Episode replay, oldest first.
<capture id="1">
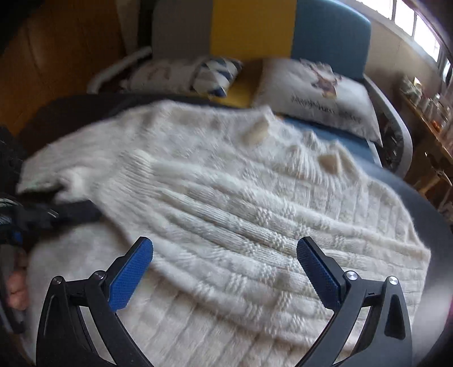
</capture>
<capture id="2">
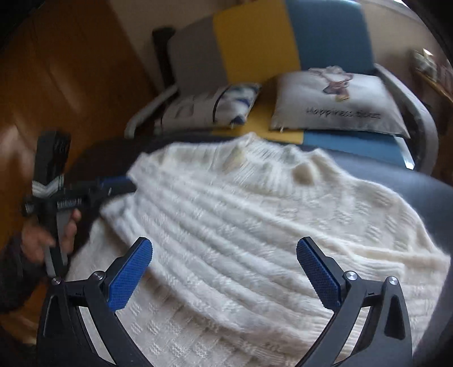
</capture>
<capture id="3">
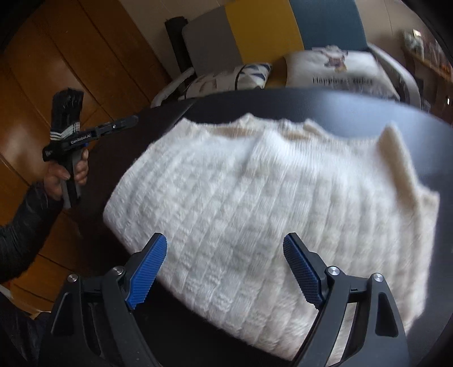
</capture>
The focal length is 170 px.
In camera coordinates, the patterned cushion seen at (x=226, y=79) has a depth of seven hundred forty-six millimetres.
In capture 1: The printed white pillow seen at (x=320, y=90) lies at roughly four hundred sixty-two millimetres from the camera.
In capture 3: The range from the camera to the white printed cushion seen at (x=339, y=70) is four hundred sixty-nine millimetres.
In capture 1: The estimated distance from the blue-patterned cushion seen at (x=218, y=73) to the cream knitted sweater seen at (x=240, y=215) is five hundred ninety-four millimetres.
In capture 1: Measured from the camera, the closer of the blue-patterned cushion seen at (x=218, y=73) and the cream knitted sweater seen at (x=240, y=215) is the cream knitted sweater.
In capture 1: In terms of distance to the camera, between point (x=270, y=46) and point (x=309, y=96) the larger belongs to point (x=270, y=46).
